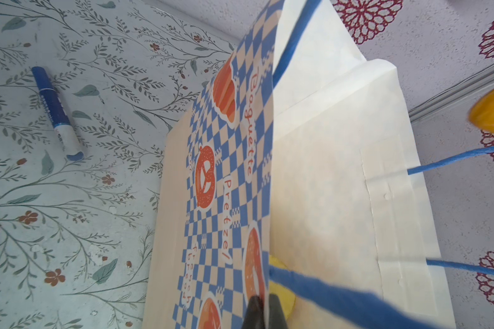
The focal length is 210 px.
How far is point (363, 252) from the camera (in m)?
0.246
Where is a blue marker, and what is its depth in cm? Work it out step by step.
Position in the image: (54, 109)
Edges: (35, 66), (77, 160)
Apparent size = sqrt((77 - 35)**2 + (160 - 66)**2) = 103 px
Physical size ~ 13.7 cm
Depth = focal length * physical size / apparent size = 210 * 13.7 / 103 = 27.9 cm
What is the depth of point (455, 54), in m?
0.564
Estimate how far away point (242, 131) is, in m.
0.118
